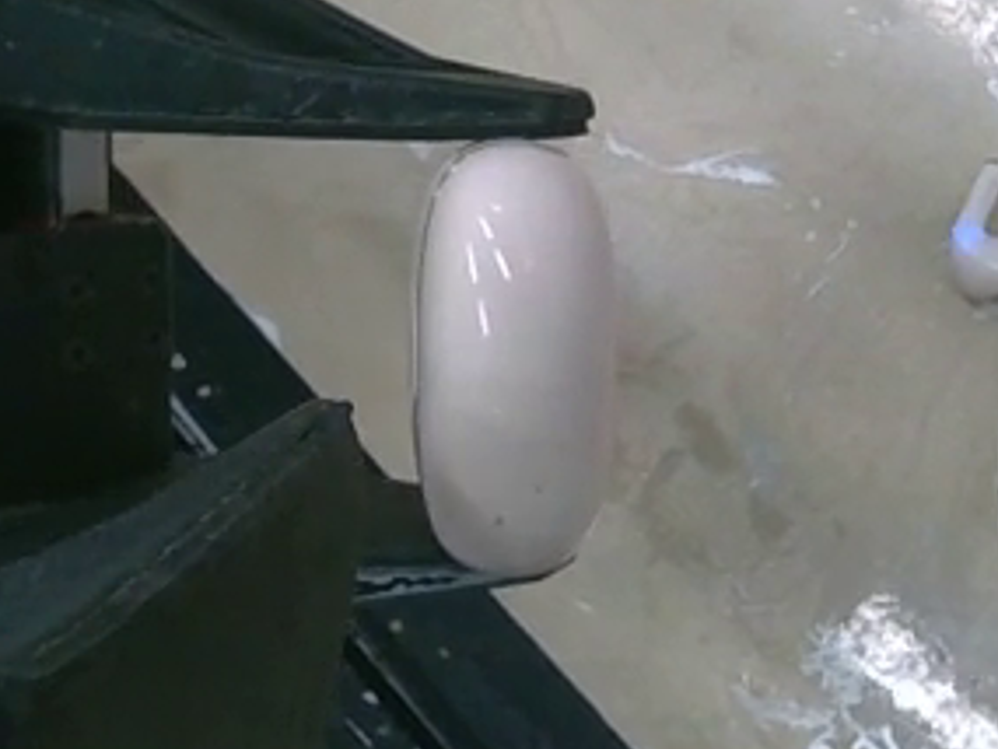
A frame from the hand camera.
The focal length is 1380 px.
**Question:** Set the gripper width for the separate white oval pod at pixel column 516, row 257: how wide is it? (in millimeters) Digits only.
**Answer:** 24

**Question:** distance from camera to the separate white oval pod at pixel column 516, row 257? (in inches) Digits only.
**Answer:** 6.3

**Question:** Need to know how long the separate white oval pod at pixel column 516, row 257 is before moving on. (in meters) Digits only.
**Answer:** 0.051

